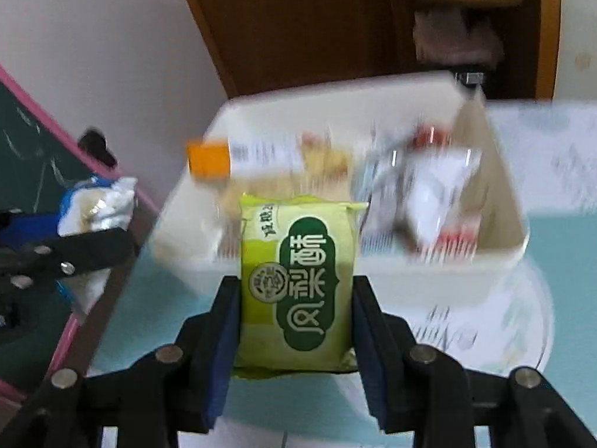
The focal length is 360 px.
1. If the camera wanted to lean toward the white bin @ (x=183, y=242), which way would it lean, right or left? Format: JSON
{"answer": "left"}
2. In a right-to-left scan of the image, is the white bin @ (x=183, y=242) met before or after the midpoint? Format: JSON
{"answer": "after"}
